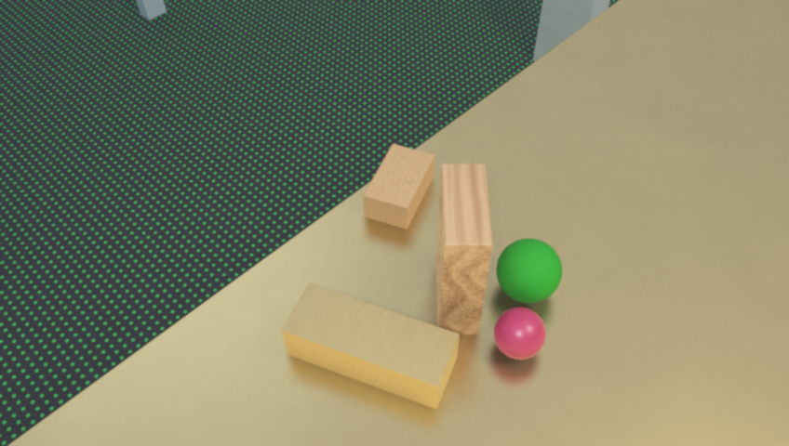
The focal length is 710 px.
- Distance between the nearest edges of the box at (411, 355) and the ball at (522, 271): 0.068 m
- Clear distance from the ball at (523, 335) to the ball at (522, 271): 0.011 m
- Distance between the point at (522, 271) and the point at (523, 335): 0.057 m
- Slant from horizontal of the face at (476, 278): 90 deg
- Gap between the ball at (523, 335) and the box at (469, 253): 0.012 m
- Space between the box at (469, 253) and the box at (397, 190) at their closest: 0.043 m
